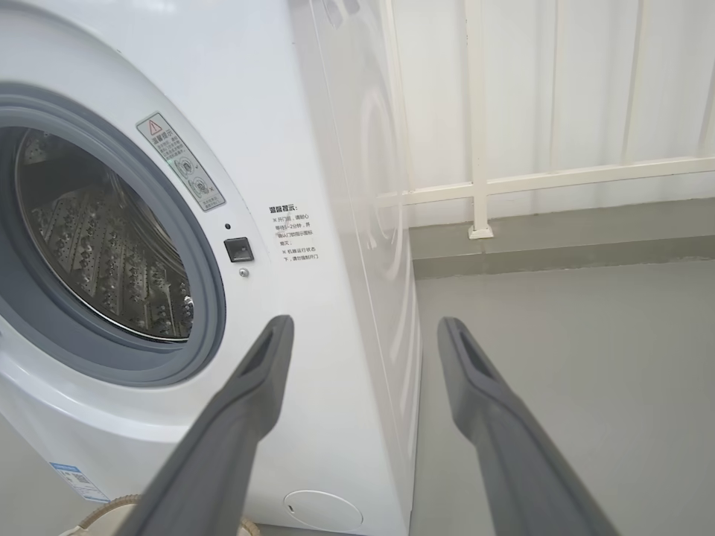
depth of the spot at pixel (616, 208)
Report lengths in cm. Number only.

109.6

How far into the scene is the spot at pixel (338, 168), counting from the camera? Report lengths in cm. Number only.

26.6

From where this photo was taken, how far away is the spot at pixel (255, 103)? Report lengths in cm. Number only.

22.9

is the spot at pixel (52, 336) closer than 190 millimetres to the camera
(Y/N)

N

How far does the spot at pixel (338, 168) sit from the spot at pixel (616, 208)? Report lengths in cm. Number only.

115.4

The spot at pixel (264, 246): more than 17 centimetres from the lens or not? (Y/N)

Y

